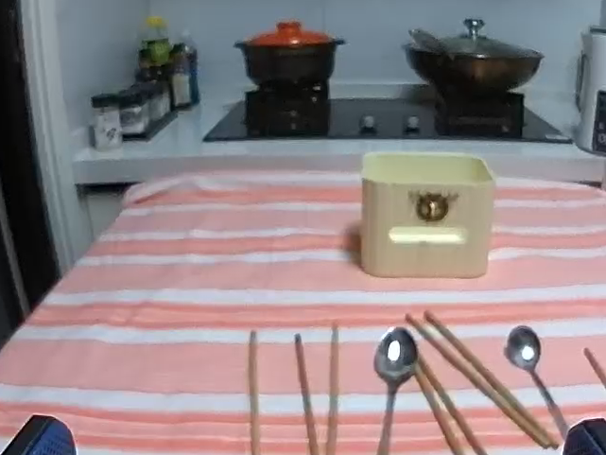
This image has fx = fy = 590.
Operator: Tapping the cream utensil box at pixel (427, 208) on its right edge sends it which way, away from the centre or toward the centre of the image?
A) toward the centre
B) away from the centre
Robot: A)
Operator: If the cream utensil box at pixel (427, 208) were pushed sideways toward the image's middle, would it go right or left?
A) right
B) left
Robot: B)
